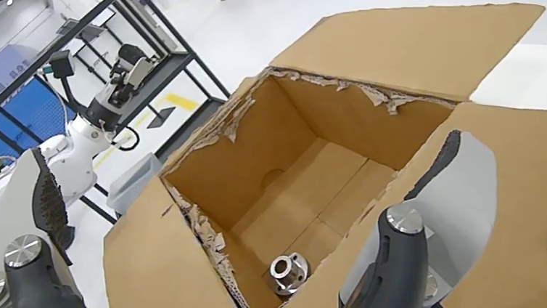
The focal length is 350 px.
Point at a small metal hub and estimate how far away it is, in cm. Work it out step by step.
Location: (289, 271)
Opposite edges: (272, 287), (303, 257)
Span in pixels = √((303 - 272)² + (287 - 257)²) = 43 px
Physical span ≈ 5.2 cm
Distance = focal length × physical span / span in pixels = 350 × 5.2 / 43 = 42.3 cm
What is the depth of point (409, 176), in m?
0.239
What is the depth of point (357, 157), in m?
0.493
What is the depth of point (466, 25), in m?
0.307
